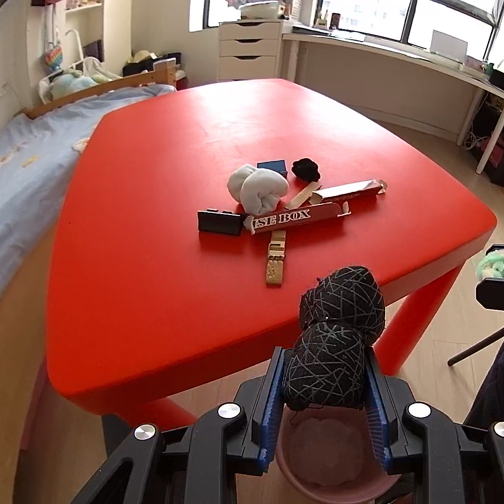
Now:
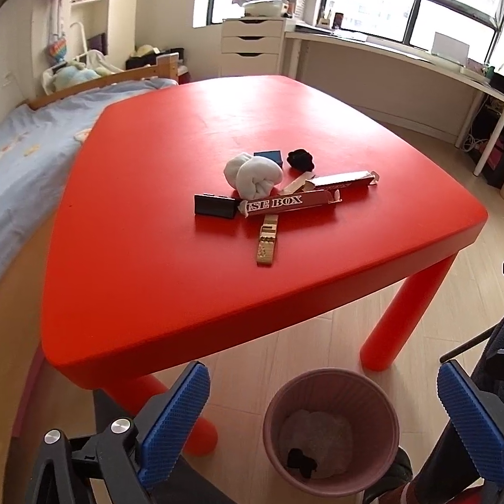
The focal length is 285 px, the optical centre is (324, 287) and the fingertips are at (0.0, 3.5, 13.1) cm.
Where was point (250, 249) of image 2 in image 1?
[258, 268]
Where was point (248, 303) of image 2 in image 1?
[259, 327]
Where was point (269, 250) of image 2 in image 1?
[278, 270]
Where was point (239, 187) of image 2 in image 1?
[244, 202]
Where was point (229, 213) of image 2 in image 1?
[234, 230]
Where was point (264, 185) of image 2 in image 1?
[270, 199]
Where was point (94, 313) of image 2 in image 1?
[101, 339]
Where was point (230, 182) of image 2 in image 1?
[235, 196]
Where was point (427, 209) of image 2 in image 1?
[437, 219]
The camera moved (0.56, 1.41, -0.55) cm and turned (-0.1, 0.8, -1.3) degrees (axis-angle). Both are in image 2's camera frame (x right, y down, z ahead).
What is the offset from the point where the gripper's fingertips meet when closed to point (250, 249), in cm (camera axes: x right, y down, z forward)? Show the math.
Same point in image 1: (258, 268)
Lens distortion: small
Corrected for the turn = (258, 268) rotated by (0.1, -0.8, 1.3) degrees = (254, 266)
Parallax in y = 266 - 249 = 17 px
Pixels from centre = 266 - 287 = -21 px
Depth = (focal length * move down - pixels from centre * move ahead) / parallax = (285 * 1.41 - (-21) * (-0.55)) / 17 = (401.85 - 11.55) / 17 = 390.3 / 17 = 23.0 cm
Right of the camera ~ -6.1 cm
Down from the camera ~ -3.2 cm
Offset = (right, down, depth) - fingertips = (-6.1, -3.2, 23.0) - (0.0, 3.5, 13.1) = (-6.1, -6.7, 9.9) cm
Between the fingers? no
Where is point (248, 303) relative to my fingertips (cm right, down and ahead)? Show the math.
Same point in image 1: (259, 327)
Lens distortion: small
Corrected for the turn = (259, 327) rotated by (0.1, -0.8, 1.3) degrees = (254, 325)
Parallax in y = 325 - 303 = 22 px
Pixels from centre = 325 - 287 = 38 px
Depth = (focal length * move down - pixels from centre * move ahead) / parallax = (285 * 1.41 - 38 * (-0.55)) / 22 = (401.85 - (-20.9)) / 22 = 422.75 / 22 = 19.2 cm
Right of the camera ~ -5.3 cm
Down from the camera ~ 1.1 cm
Offset = (right, down, depth) - fingertips = (-5.3, 1.1, 19.2) - (0.0, 3.5, 13.1) = (-5.3, -2.4, 6.1) cm
Between the fingers? no
